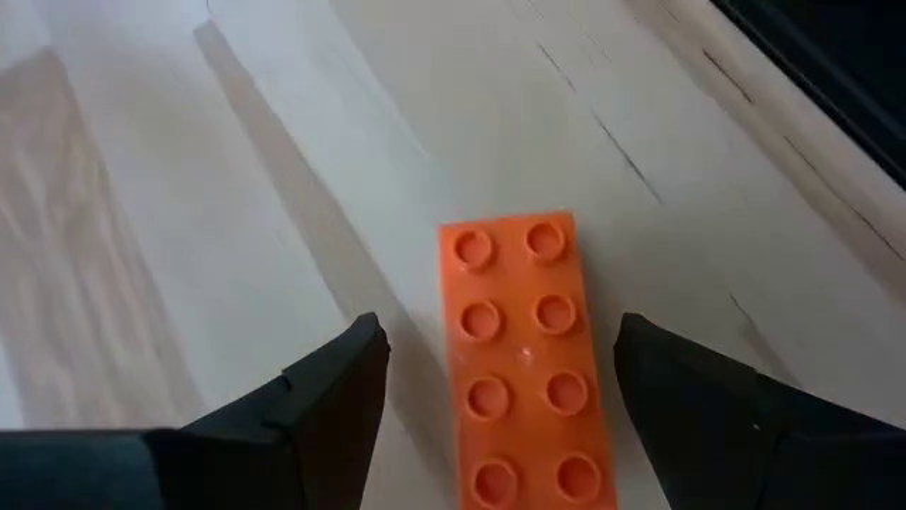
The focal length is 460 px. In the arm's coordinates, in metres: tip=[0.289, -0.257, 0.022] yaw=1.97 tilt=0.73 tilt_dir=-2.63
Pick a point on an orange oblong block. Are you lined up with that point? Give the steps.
Orange oblong block: pixel (532, 445)
Spot straight below the gripper: (499, 339)
Error right in the image ~ 0.006 m
Error up in the image ~ -0.024 m
Image right, in the arm's axes = (cos(yaw), sin(yaw)) = (cos(1.97), sin(1.97)) = (-0.389, 0.921)
Image up, in the arm's axes = (-sin(yaw), cos(yaw)) = (-0.921, -0.389)
Move = error right * image right + error up * image up = 0.006 * (-0.389, 0.921) + (-0.024) * (-0.921, -0.389) = (0.020, 0.015) m
Goal = tip + move = (0.289, -0.257) + (0.020, 0.015) = (0.309, -0.242) m
Distance to move = sqrt(0.020**2 + 0.015**2) = 0.025 m
Lined up (within 0.02 m)? 0.025 >= 0.02, so no
